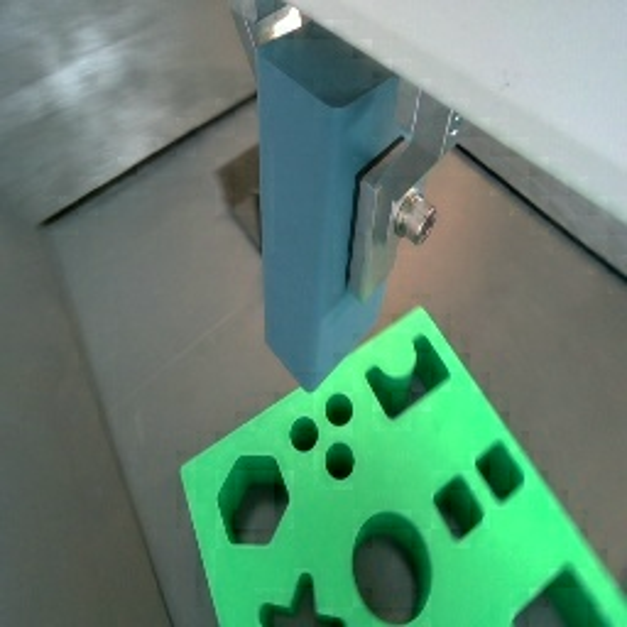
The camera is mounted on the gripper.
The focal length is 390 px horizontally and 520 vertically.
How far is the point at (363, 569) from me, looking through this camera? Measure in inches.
I'd estimate 11.6 in.
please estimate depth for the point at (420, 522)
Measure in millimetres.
That's 264 mm.
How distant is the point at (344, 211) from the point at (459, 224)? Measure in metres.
I'd say 0.388 m.
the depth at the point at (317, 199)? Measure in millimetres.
It's about 110 mm away.
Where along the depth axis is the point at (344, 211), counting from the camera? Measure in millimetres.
115 mm from the camera.
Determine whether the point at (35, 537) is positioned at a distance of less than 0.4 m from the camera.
Yes.
